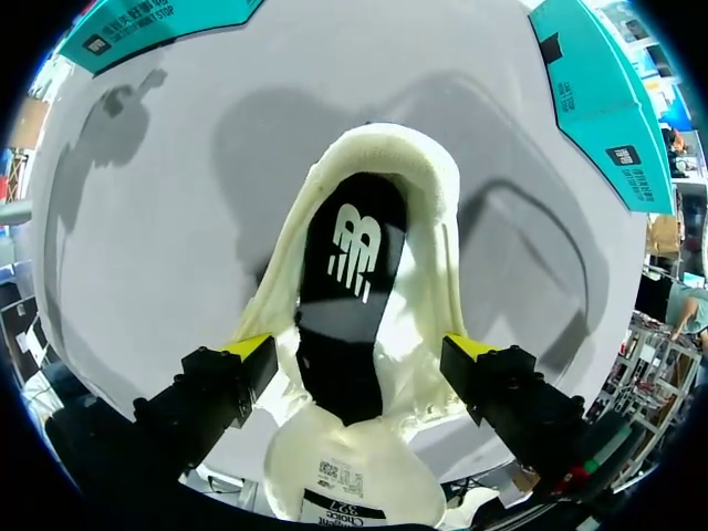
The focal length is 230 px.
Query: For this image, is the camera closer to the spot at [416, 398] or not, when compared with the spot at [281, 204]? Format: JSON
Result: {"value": true}
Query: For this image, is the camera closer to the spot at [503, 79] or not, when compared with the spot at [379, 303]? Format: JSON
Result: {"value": false}
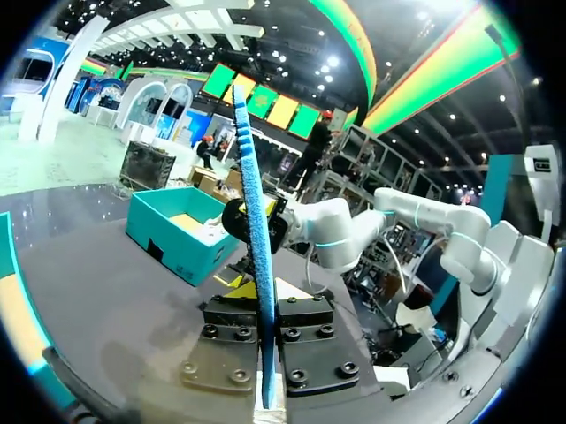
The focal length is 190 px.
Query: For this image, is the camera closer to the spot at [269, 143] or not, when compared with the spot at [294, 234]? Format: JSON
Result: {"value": false}
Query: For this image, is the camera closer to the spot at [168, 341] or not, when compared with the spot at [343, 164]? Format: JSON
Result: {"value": true}
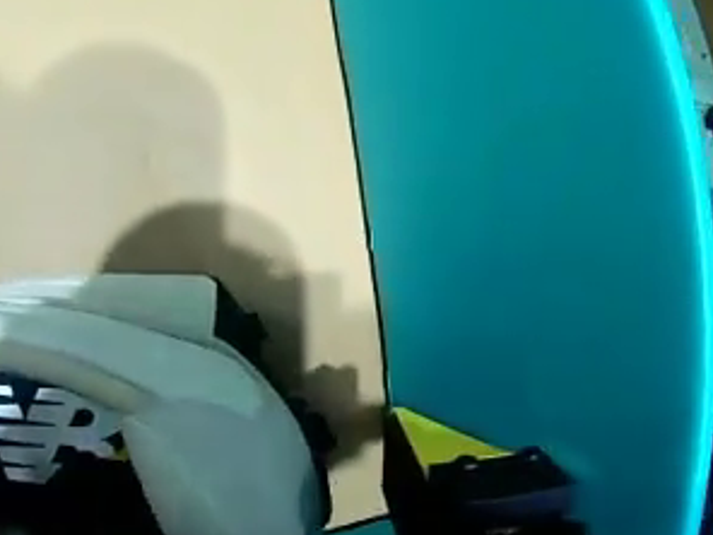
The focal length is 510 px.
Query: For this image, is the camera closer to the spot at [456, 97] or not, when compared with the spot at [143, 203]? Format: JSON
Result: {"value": true}
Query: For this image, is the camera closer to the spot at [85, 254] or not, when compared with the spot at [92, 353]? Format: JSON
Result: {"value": false}
